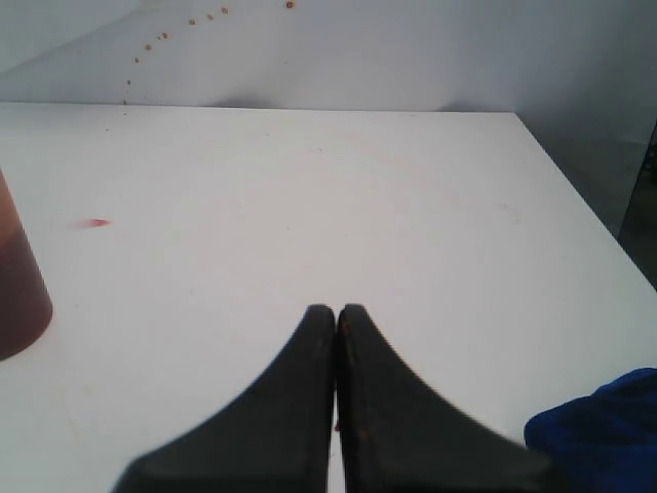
Centering the claw on the blue cloth at (606, 437) means moving it 16 cm to the right and 14 cm down.
Looking down the gripper's axis, the fingertips are behind the blue cloth at (606, 437) by 13 cm.
